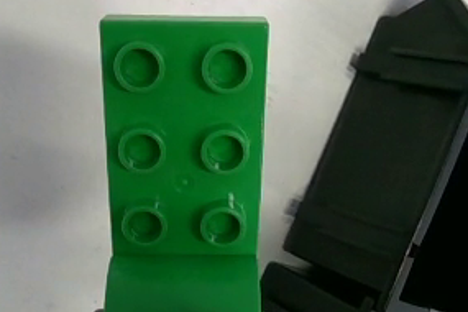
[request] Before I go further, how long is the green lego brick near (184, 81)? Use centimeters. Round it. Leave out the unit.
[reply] 5
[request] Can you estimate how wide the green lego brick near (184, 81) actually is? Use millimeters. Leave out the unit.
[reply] 30
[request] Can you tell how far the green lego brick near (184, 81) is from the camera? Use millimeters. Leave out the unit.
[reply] 120
